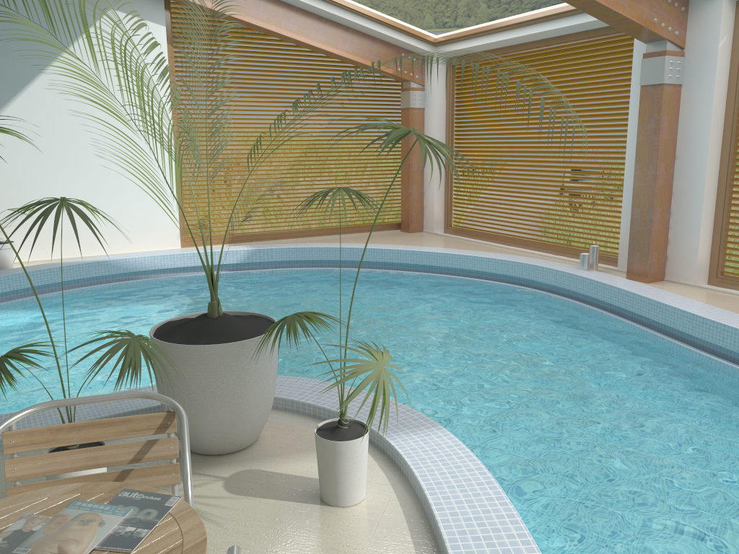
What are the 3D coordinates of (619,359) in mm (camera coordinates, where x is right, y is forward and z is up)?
(2162, 5534, -714)

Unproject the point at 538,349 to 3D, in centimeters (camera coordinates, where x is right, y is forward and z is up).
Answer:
(154, 582, -66)

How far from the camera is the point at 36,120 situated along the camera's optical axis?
28.4ft

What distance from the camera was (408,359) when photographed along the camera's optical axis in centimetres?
558

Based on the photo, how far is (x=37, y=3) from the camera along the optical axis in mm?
8429

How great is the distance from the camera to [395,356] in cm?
565

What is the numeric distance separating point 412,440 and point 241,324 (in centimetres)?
107

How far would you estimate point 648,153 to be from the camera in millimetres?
7112

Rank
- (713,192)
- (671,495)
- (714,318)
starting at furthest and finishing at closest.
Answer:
(713,192) > (714,318) > (671,495)

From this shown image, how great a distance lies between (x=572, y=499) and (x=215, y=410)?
191 centimetres

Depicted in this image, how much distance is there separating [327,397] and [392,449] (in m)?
0.75

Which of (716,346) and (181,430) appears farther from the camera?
(716,346)

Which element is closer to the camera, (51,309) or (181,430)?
(181,430)

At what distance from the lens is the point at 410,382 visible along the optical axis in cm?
504

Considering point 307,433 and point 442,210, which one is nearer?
point 307,433

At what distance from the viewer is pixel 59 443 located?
2.14 meters

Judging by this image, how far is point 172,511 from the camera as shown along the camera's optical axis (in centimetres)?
155

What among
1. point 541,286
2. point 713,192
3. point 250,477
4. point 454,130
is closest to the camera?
point 250,477

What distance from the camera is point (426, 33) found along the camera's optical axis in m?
10.6

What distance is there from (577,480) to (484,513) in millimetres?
1145

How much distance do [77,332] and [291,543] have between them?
4691 mm

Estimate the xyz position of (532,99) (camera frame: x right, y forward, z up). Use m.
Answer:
(2.46, 9.61, 2.66)

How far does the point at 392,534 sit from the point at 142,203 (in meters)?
7.98
